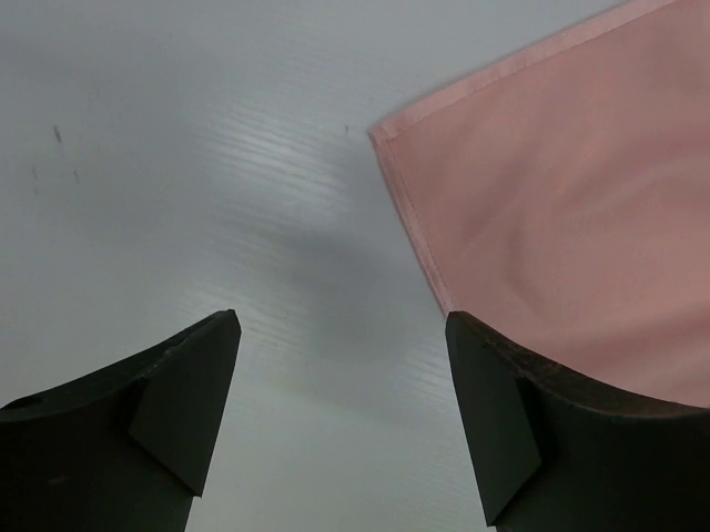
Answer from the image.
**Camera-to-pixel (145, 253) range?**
Relative to the camera, pixel (145, 253) sits at a depth of 21.7 centimeters.

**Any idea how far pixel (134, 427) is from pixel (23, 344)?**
Going straight from pixel (134, 427) to pixel (23, 344) covers 19.7 centimeters.

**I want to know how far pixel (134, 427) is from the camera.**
The photo places pixel (134, 427) at a depth of 8.5 centimeters.

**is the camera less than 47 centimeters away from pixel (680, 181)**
yes

